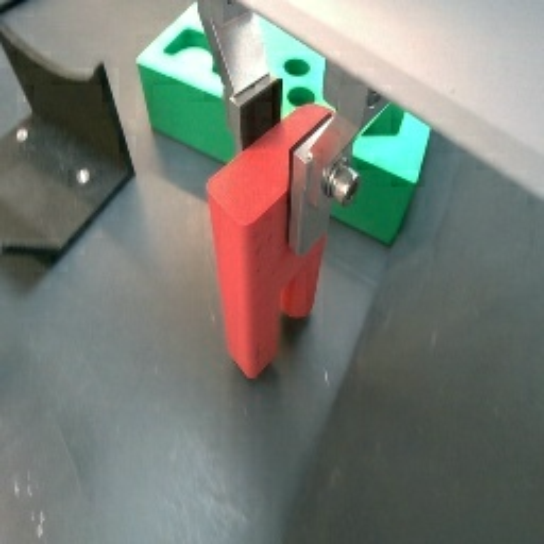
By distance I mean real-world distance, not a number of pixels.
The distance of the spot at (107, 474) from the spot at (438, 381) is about 17.4 cm.
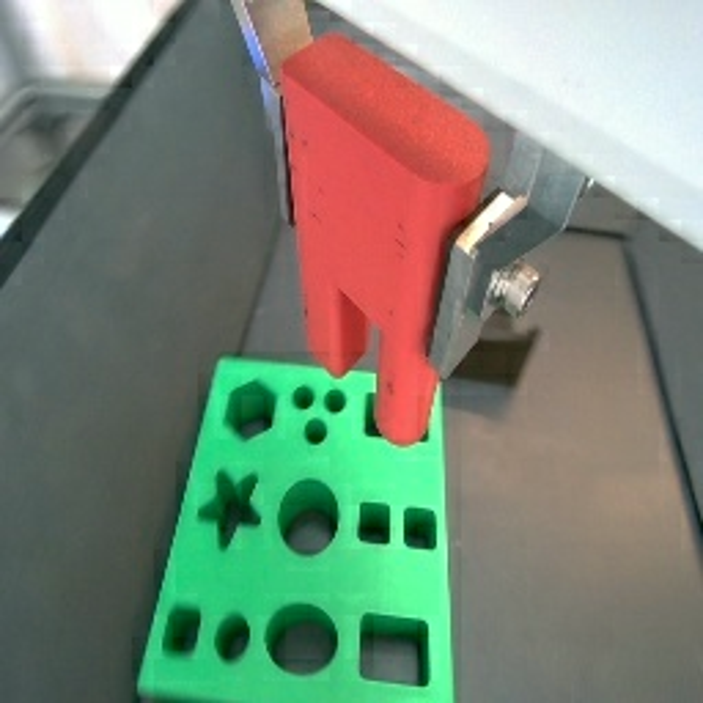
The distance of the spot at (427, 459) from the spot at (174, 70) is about 45.8 cm.
